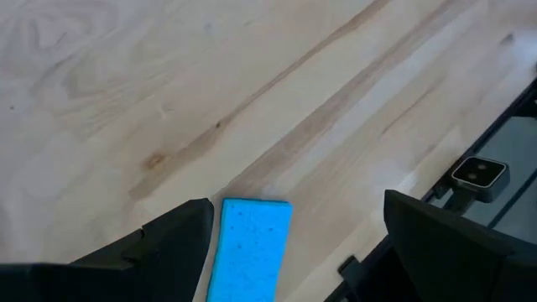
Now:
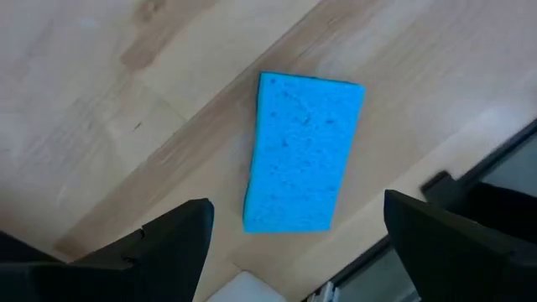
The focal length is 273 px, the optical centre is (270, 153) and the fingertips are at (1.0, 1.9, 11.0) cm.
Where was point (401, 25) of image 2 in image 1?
[313, 164]
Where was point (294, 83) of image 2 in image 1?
[245, 206]
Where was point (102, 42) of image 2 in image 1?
[118, 182]
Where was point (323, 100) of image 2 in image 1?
[265, 216]
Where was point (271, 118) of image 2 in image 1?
[230, 230]
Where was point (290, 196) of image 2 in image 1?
[243, 284]
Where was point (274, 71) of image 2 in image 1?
[232, 197]
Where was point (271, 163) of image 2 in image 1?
[230, 260]
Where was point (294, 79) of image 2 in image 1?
[246, 203]
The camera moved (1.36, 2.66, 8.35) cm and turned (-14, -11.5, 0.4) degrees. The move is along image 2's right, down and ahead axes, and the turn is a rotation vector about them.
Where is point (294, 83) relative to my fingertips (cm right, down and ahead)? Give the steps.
Match in image 1: (245, 206)
Lens distortion: small
Corrected for the turn = (245, 206) rotated by (14, 11.5, -0.4) degrees = (300, 138)
Disparity in y = 138 - 83 = 55 px
Pixels from centre = 138 - 153 = -15 px
Depth = (focal length * move down - pixels from centre * move ahead) / disparity = (273 * 2.66 - (-15) * 8.35) / 55 = (726.18 - (-125.25)) / 55 = 851.43 / 55 = 15.5 cm
Right of the camera = (x - centre x) * depth / focal length = (294 - 270) * 15.5 / 273 = 1.4 cm
Down from the camera = (y - centre y) * depth / focal length = (83 - 153) * 15.5 / 273 = -4.0 cm
Offset = (right, down, depth) - fingertips = (1.4, -4.0, 15.5) - (1.0, 1.9, 11.0) = (0.4, -5.9, 4.5) cm
Would closing now pinch that exact spot? no
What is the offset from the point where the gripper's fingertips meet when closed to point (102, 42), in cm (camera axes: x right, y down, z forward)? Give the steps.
Match in image 1: (118, 182)
Lens distortion: small
Corrected for the turn = (118, 182) rotated by (14, 11.5, -0.4) degrees = (183, 116)
Disparity in x = 183 - 102 = 81 px
Pixels from centre = 183 - 270 = -87 px
Depth = (focal length * move right - pixels from centre * move ahead) / disparity = (273 * 1.36 - (-87) * 8.35) / 81 = (371.28 - (-726.45)) / 81 = 1097.73 / 81 = 13.6 cm
Right of the camera = (x - centre x) * depth / focal length = (102 - 270) * 13.6 / 273 = -8.4 cm
Down from the camera = (y - centre y) * depth / focal length = (42 - 153) * 13.6 / 273 = -5.5 cm
Offset = (right, down, depth) - fingertips = (-8.4, -5.5, 13.6) - (1.0, 1.9, 11.0) = (-9.4, -7.4, 2.6) cm
Would closing now pinch that exact spot? no
